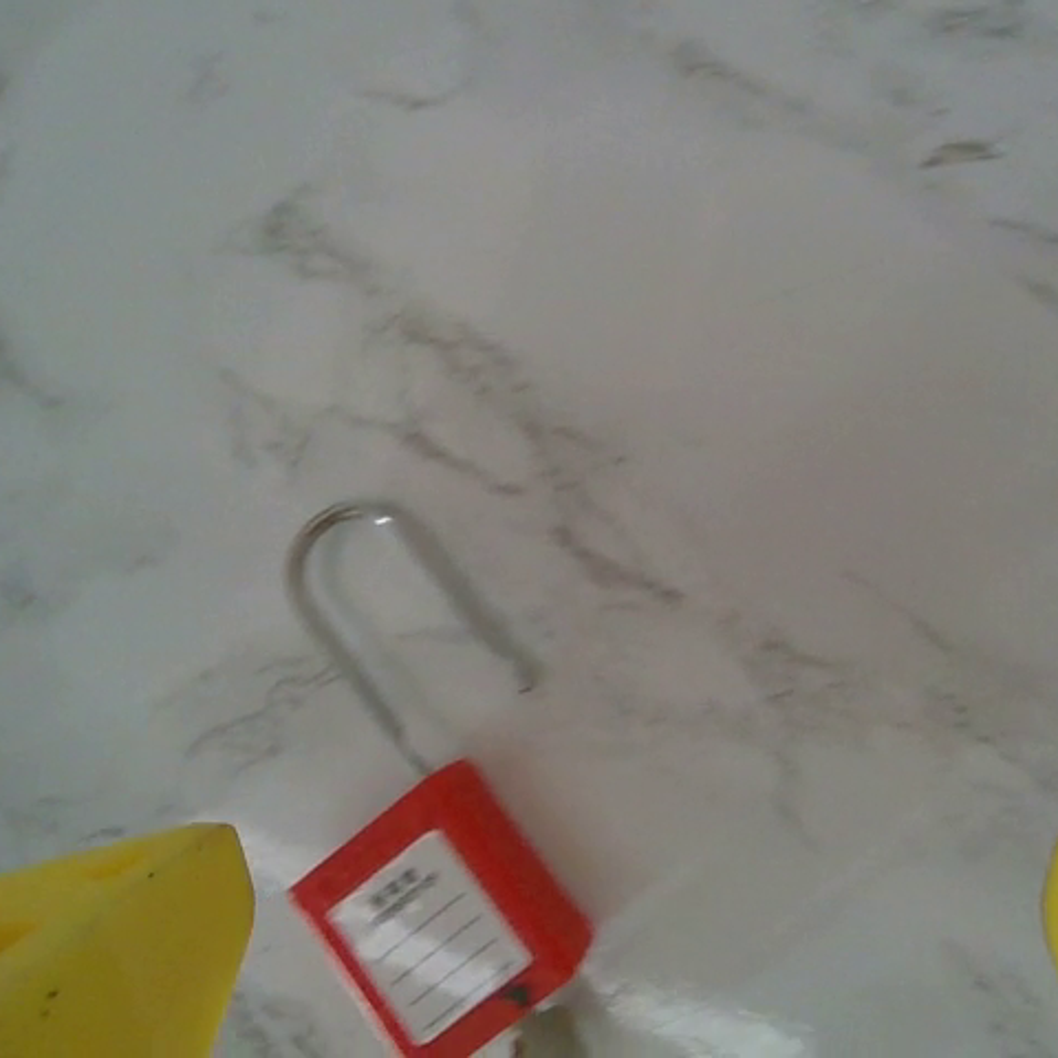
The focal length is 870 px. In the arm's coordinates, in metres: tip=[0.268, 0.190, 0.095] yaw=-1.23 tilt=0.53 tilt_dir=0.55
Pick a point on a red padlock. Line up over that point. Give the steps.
Red padlock: pixel (437, 915)
Where the gripper would land: (698, 751)
Offset right in the picture ≈ -0.047 m
Offset up in the picture ≈ -0.028 m
Picture right, in the arm's axes = (cos(yaw), sin(yaw)) = (cos(-1.23), sin(-1.23)) = (0.334, -0.942)
Picture up, in the arm's axes = (-sin(yaw), cos(yaw)) = (0.942, 0.334)
Move = offset right * picture right + offset up * picture up = -0.047 * (0.334, -0.942) + (-0.028) * (0.942, 0.334) = (-0.042, 0.035) m
New position = tip + move = (0.268, 0.190) + (-0.042, 0.035) = (0.226, 0.225) m
Length of the move = sqrt((-0.042)^2 + 0.035^2) = 0.055 m
Lined up before the move (within 0.02 m)? 0.055 >= 0.02, so no
